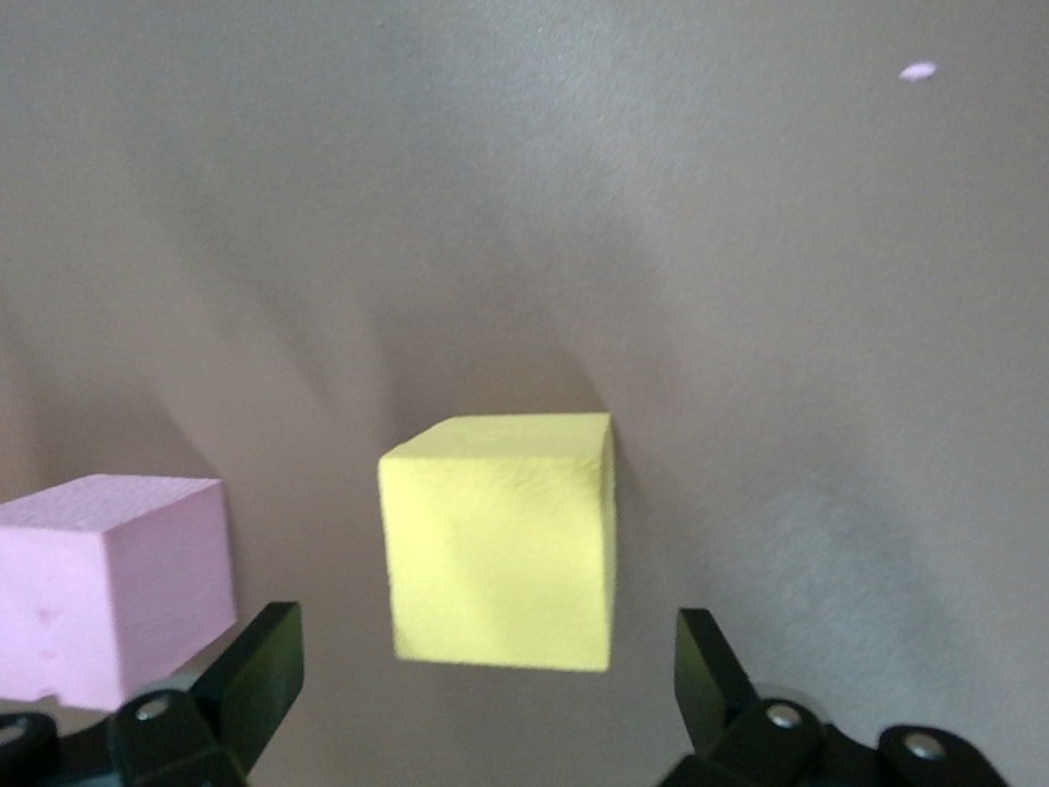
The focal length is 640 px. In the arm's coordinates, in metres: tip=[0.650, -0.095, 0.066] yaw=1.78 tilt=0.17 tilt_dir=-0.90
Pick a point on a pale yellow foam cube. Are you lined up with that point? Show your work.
Pale yellow foam cube: pixel (497, 500)
Spot straight below the gripper: (495, 627)
Offset right in the image ≈ 0.002 m
Offset up in the image ≈ 0.035 m
Image right, in the arm's axes = (cos(yaw), sin(yaw)) = (cos(1.78), sin(1.78)) = (-0.208, 0.978)
Image up, in the arm's axes = (-sin(yaw), cos(yaw)) = (-0.978, -0.208)
Move = offset right × image right + offset up × image up = 0.002 × (-0.208, 0.978) + 0.035 × (-0.978, -0.208) = (-0.035, -0.005) m
New position = tip + move = (0.650, -0.095) + (-0.035, -0.005) = (0.615, -0.100) m
Distance to move = √((-0.035)² + (-0.005)²) = 0.035 m
Lined up (within 0.02 m)? 0.035 ≥ 0.02, so no
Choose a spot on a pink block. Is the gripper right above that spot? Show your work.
Pink block: pixel (115, 561)
Spot straight below the gripper: (495, 627)
Offset right in the image ≈ -0.125 m
Offset up in the image ≈ 0.008 m
Image right, in the arm's axes = (cos(yaw), sin(yaw)) = (cos(1.78), sin(1.78)) = (-0.208, 0.978)
Image up, in the arm's axes = (-sin(yaw), cos(yaw)) = (-0.978, -0.208)
Move = offset right × image right + offset up × image up = -0.125 × (-0.208, 0.978) + 0.008 × (-0.978, -0.208) = (0.018, -0.124) m
New position = tip + move = (0.650, -0.095) + (0.018, -0.124) = (0.668, -0.219) m
Distance to move = √(0.018² + (-0.124)²) = 0.125 m
Lined up (within 0.02 m)? 0.125 ≥ 0.02, so no
